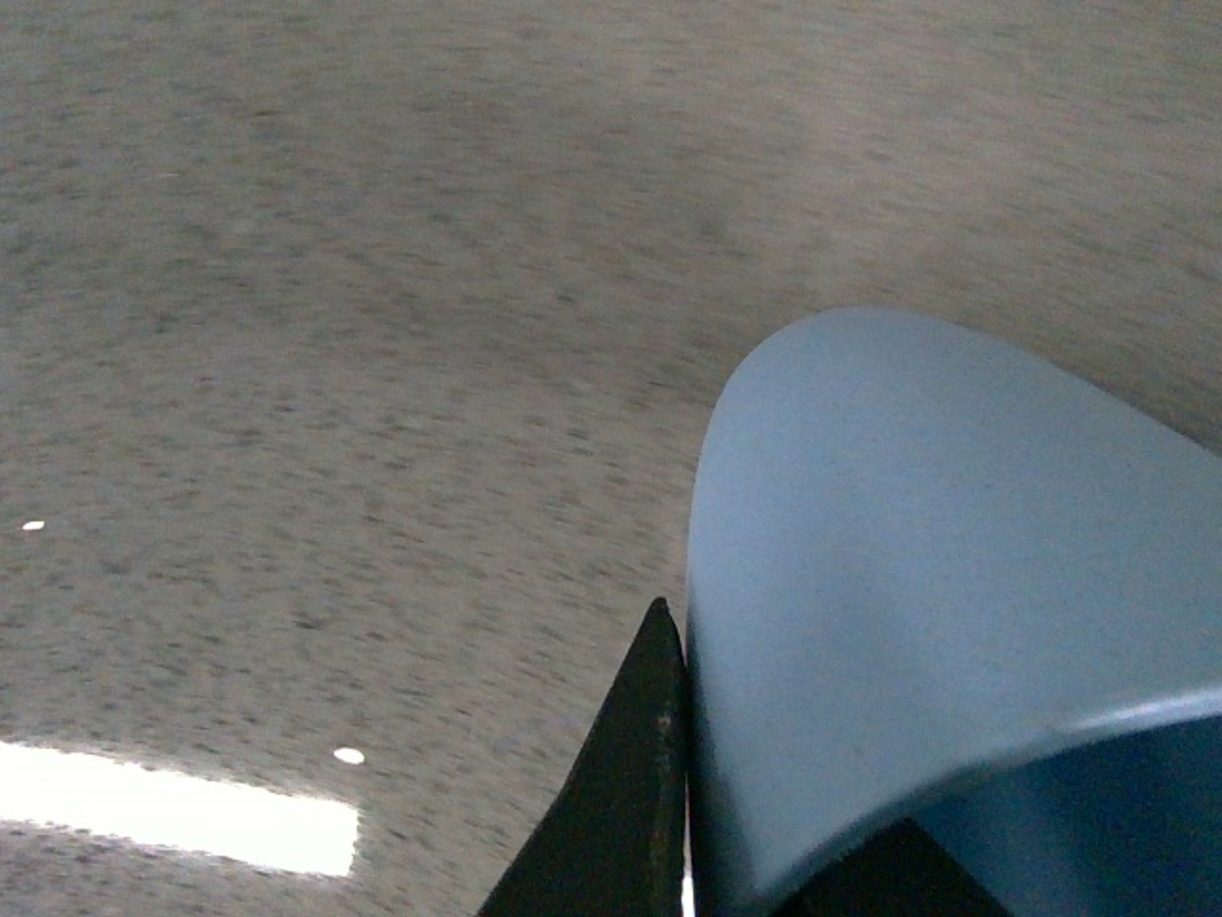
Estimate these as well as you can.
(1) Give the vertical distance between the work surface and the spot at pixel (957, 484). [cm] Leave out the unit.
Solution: 15.0
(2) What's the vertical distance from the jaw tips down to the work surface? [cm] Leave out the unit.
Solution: 12.0
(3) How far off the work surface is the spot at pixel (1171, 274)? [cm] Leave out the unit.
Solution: 0.0
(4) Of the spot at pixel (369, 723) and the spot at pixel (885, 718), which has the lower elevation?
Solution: spot at pixel (369, 723)
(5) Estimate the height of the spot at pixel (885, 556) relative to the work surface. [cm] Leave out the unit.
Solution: 15.2
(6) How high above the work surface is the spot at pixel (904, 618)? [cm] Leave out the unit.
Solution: 15.8
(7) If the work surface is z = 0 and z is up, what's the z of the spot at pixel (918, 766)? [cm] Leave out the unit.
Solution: 16.8
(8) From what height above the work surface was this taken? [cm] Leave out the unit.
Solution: 22.3
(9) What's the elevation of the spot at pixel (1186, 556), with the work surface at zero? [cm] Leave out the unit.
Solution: 16.2
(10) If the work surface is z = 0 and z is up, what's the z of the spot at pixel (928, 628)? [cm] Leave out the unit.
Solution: 16.0
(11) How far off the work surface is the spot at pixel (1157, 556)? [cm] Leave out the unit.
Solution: 16.2
